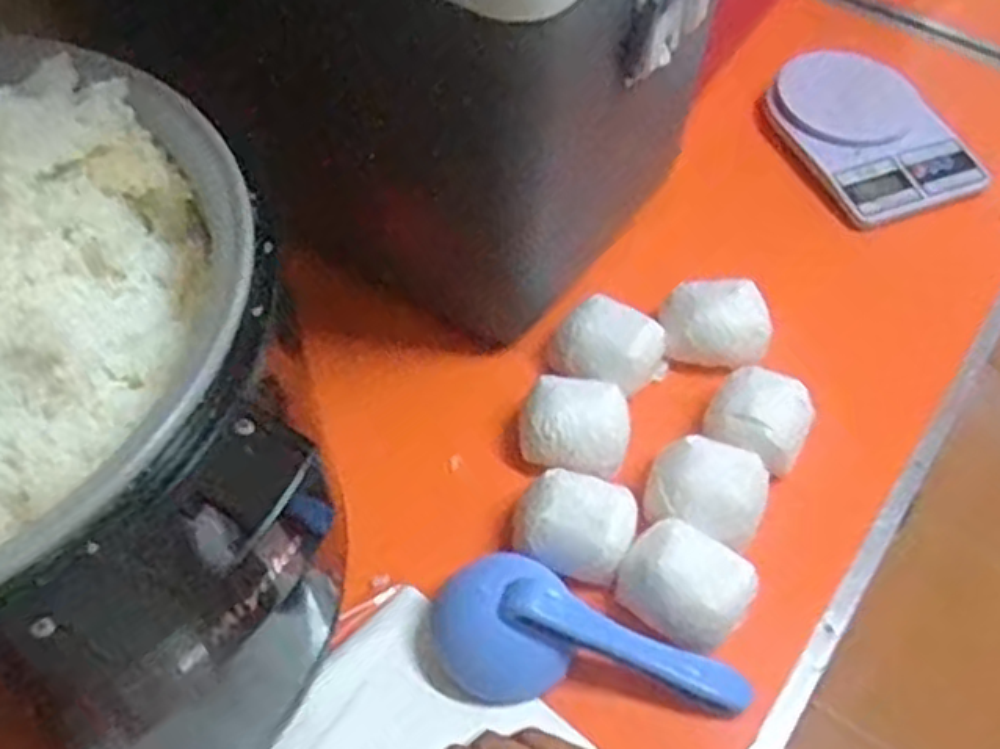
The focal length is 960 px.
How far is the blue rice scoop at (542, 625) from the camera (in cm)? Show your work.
Endpoints: (438, 662), (743, 676)
True size ≈ 19.3 cm
Size in the image = √((743 - 438)² + (676 - 662)²) = 305 px
Distance from the camera = focal length · true size / size in the image = 960 · 19.3 / 305 = 60.7 cm
